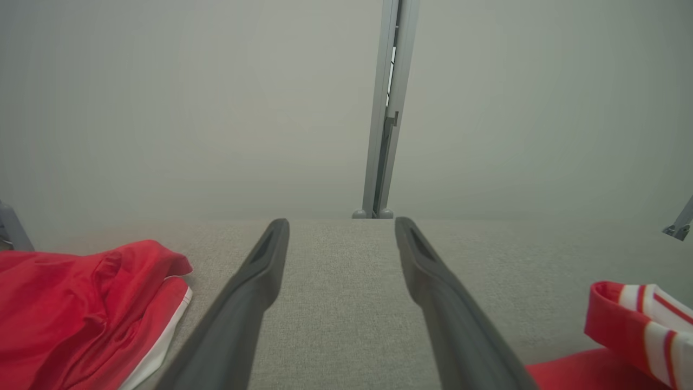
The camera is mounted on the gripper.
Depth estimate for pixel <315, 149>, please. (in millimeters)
About 636mm.
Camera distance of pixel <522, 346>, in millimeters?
Roughly 219mm.
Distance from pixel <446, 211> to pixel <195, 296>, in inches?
I get 26in.
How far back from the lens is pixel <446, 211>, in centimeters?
Looks like 75cm.
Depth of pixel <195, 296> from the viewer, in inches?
I'd estimate 10in.
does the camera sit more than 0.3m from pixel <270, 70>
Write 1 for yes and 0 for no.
1
